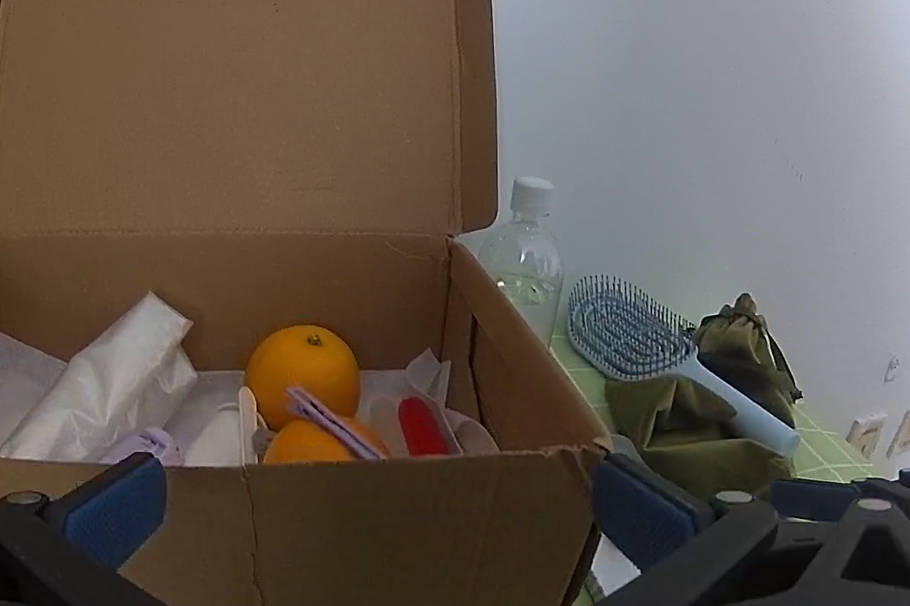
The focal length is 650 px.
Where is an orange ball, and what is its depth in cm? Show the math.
Location: (310, 358)
Endpoints: (246, 385), (356, 364)
Span in pixels = sqrt((356 - 246)^2 + (385 - 364)^2) = 112 px
Actual span: about 6.1 cm
Distance from the camera = focal length * actual span / span in pixels = 650 * 6.1 / 112 = 35.4 cm
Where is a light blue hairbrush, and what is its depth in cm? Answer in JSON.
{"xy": [623, 331], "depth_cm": 46.6}
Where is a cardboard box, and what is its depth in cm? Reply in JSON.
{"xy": [223, 99], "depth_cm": 35.3}
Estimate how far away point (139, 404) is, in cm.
32.1
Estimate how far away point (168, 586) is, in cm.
19.3
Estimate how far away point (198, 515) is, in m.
0.182
